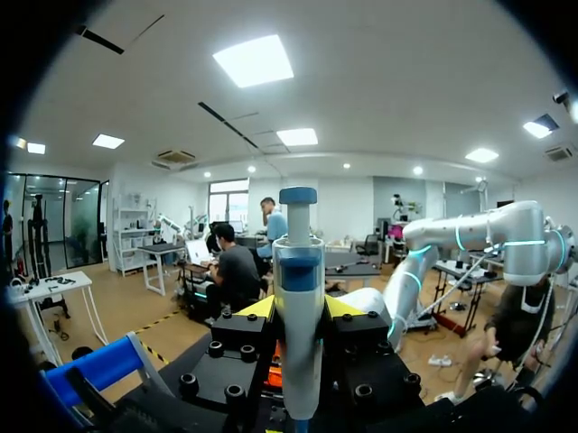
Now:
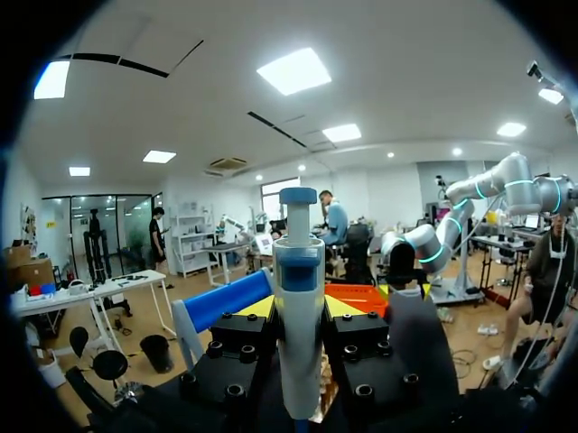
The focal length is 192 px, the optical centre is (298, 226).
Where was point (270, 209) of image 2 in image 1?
[216, 209]
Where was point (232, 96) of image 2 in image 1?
[184, 83]
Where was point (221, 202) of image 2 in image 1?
[166, 197]
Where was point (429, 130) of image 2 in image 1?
[392, 145]
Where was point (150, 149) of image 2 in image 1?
[100, 132]
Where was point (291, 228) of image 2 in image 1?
moved
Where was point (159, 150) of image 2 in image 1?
[108, 134]
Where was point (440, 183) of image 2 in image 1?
[397, 203]
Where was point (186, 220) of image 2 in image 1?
[129, 213]
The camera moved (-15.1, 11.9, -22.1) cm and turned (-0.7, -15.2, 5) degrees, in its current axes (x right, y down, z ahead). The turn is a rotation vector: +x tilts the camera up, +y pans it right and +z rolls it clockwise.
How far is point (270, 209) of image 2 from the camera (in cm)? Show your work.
Match in image 1: (216, 209)
Lens distortion: too large to triangulate
Estimated depth ≈ 629.2 cm
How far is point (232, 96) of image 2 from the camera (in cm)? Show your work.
Match in image 1: (184, 83)
Lens distortion: too large to triangulate
Estimated depth ≈ 178.5 cm
